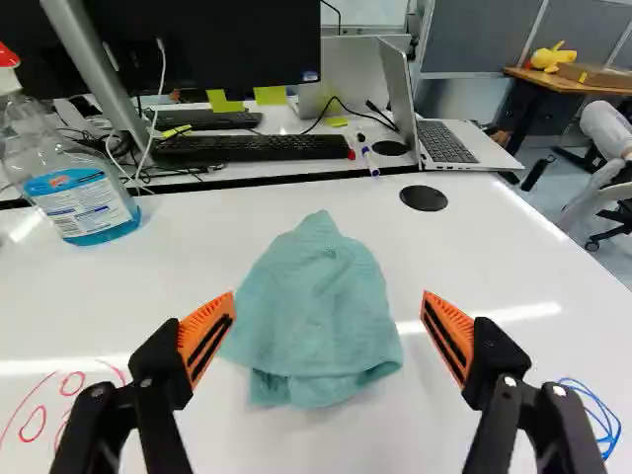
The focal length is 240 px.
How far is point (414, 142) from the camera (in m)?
0.507
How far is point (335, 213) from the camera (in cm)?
42.8
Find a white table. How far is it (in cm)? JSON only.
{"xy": [473, 246], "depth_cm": 36.9}
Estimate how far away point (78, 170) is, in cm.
31.0
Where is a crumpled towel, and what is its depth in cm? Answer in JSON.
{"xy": [313, 311], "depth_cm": 24.7}
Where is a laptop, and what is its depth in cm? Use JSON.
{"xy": [443, 139], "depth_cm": 62.0}
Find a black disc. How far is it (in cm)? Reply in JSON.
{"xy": [423, 197], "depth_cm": 45.9}
